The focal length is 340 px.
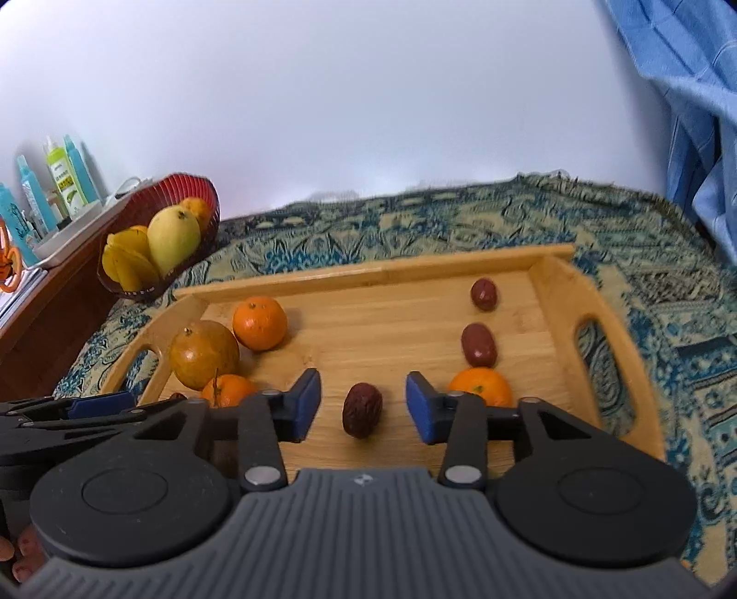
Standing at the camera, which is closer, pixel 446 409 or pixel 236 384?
pixel 446 409

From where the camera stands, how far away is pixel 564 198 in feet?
1.25

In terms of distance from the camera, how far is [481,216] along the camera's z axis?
37.1cm

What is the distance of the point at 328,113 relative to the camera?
0.50 metres

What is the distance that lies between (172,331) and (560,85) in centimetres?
61.8

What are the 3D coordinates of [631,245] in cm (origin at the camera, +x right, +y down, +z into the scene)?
(27.4, -5.0, 27.4)

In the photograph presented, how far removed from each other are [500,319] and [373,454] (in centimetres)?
12.7

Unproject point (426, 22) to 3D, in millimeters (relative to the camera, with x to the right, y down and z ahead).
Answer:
(90, -399, 382)

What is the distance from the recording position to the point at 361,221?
0.42 m

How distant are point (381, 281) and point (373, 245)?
7.7cm

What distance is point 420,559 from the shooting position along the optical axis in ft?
0.12

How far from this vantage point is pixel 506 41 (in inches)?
14.87

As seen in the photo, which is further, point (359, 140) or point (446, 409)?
point (359, 140)

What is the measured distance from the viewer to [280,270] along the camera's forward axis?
35.8cm

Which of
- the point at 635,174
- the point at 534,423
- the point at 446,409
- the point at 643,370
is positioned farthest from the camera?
the point at 635,174

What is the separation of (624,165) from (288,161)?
23.87 inches

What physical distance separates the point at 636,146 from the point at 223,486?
69.5 centimetres

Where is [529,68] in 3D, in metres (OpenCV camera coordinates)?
(0.250, -0.344, 0.398)

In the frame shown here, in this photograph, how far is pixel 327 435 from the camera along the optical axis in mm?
190

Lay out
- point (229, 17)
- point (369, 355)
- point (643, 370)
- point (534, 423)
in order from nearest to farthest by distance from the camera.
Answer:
point (534, 423)
point (643, 370)
point (369, 355)
point (229, 17)

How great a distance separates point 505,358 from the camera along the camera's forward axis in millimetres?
202

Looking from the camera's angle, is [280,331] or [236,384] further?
[280,331]
